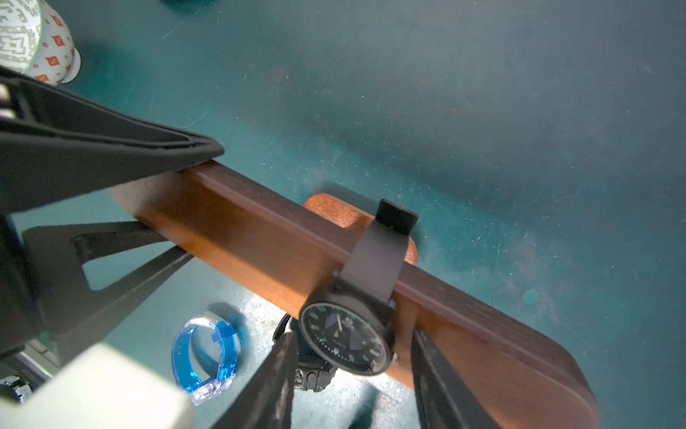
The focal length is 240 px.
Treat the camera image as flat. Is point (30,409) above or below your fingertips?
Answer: below
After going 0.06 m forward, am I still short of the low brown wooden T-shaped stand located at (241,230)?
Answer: no
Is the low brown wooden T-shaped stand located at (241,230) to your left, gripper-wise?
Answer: yes
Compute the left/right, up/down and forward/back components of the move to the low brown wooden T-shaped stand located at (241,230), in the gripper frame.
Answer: left: 0.052 m, up: 0.029 m and forward: 0.034 m
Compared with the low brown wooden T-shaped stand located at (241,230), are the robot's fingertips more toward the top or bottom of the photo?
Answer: bottom
